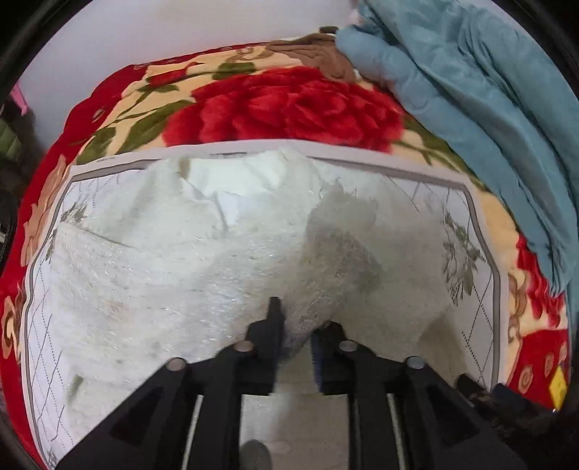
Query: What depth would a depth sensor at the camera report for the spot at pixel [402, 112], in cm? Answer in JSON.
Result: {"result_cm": 33.6}
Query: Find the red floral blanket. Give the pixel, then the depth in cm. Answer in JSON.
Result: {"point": [289, 105], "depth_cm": 32.1}
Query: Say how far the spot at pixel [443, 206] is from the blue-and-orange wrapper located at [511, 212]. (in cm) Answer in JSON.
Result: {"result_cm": null}
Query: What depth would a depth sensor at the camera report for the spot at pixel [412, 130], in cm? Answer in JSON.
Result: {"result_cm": 31.5}
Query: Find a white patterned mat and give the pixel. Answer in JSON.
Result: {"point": [466, 202]}
